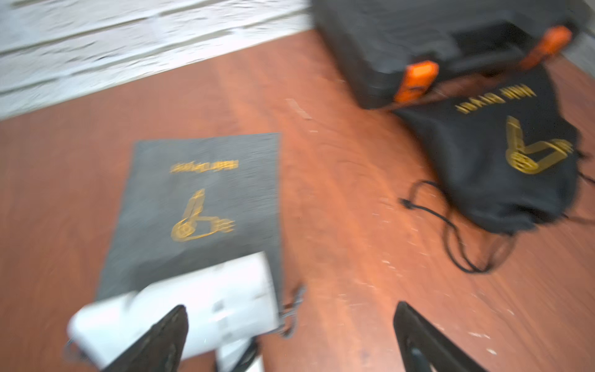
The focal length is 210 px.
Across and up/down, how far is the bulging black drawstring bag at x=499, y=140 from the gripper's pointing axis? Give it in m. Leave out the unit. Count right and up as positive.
+0.255, +0.025
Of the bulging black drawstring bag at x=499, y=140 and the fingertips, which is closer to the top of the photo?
The bulging black drawstring bag at x=499, y=140
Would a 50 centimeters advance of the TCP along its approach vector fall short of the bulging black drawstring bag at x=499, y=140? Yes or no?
No
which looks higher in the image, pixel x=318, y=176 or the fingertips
Pixel x=318, y=176
